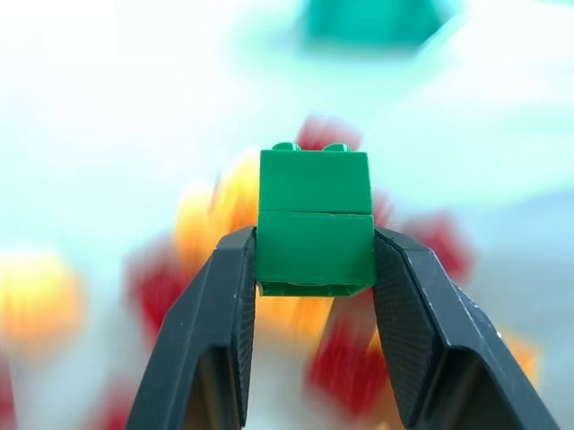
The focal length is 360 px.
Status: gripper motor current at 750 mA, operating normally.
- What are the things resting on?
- A pale, blurry surface
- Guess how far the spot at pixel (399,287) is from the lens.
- Roughly 7.2 cm from the viewpoint.
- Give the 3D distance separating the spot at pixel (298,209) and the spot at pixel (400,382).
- Somewhere around 4.7 cm.
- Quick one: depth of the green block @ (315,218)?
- About 9.4 cm.
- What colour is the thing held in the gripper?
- The held thing is green.
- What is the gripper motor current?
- The gripper motor current is 750 mA.
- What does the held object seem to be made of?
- Smooth, hard plastic
